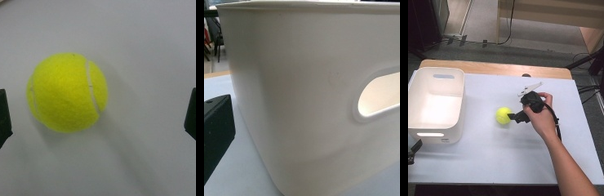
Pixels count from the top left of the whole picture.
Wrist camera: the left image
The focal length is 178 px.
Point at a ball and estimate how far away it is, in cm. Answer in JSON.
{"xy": [67, 92], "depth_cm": 12.6}
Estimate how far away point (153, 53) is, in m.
0.204
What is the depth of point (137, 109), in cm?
18.2
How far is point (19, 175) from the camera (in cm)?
16.4
